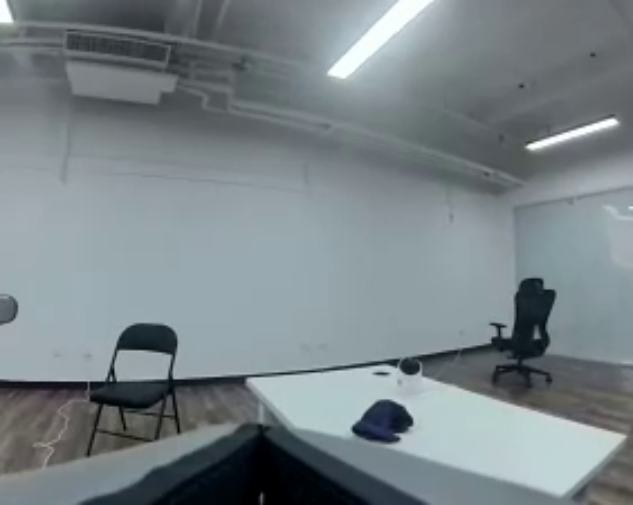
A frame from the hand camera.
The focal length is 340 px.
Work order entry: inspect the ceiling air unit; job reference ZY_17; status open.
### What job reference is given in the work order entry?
The job reference given is ZY_17.

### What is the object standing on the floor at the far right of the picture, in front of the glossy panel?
It is a black office chair with a headrest and a wheeled base.

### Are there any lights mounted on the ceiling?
Yes, there are long, bright lights on the ceiling.

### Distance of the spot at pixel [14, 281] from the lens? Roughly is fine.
2.2 m

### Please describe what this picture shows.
The picture shows a sparsely furnished room with pale walls and a wood-look floor, containing a white table with a few items on it, a black folding chair and a black office chair.

